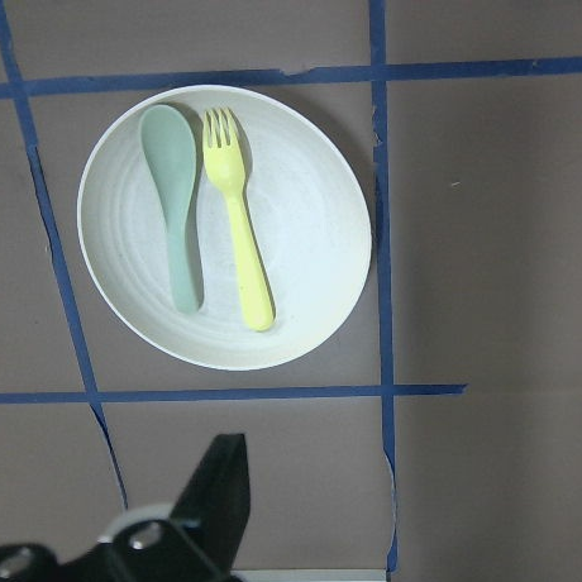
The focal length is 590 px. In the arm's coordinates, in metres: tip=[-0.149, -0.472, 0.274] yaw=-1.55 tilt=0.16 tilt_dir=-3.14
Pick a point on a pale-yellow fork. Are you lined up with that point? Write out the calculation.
Pale-yellow fork: at (239, 252)
Going straight down, the gripper lands at: (406, 213)
Gap right in the picture ≈ -0.117 m
Gap up in the picture ≈ -0.023 m
Picture right, in the arm's axes = (cos(yaw), sin(yaw)) = (cos(-1.55), sin(-1.55)) = (0.021, -1.000)
Picture up, in the arm's axes = (-sin(yaw), cos(yaw)) = (1.000, 0.021)
Move = gap right · picture right + gap up · picture up = -0.117 · (0.021, -1.000) + (-0.023) · (1.000, 0.021) = (-0.025, 0.117) m
Target = tip + move = (-0.149, -0.472) + (-0.025, 0.117) = (-0.174, -0.355) m
Length of the move = √((-0.025)² + 0.117²) = 0.120 m
Lined up (within 0.02 m)? 0.120 ≥ 0.02, so no
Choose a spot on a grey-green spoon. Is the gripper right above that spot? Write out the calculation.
Grey-green spoon: at (177, 209)
Going straight down, the gripper lands at: (406, 213)
Gap right in the picture ≈ -0.156 m
Gap up in the picture ≈ 0.010 m
Picture right, in the arm's axes = (cos(yaw), sin(yaw)) = (cos(-1.55), sin(-1.55)) = (0.021, -1.000)
Picture up, in the arm's axes = (-sin(yaw), cos(yaw)) = (1.000, 0.021)
Move = gap right · picture right + gap up · picture up = -0.156 · (0.021, -1.000) + 0.010 · (1.000, 0.021) = (0.007, 0.156) m
Target = tip + move = (-0.149, -0.472) + (0.007, 0.156) = (-0.142, -0.316) m
Length of the move = √(0.007² + 0.156²) = 0.156 m
Lined up (within 0.02 m)? 0.156 ≥ 0.02, so no
